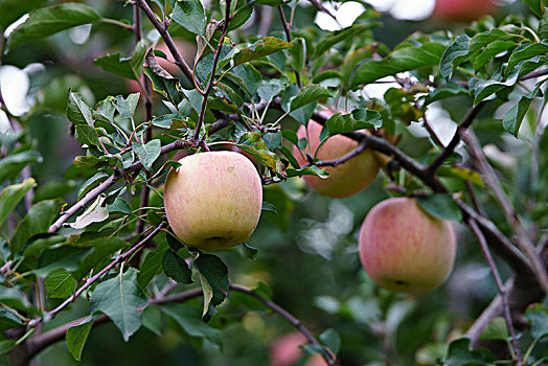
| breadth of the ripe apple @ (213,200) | 75 mm |
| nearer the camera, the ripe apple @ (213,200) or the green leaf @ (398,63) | The ripe apple |
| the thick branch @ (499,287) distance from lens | 903 mm |
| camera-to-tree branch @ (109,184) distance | 657 mm |
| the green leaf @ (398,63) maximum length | 88 mm |
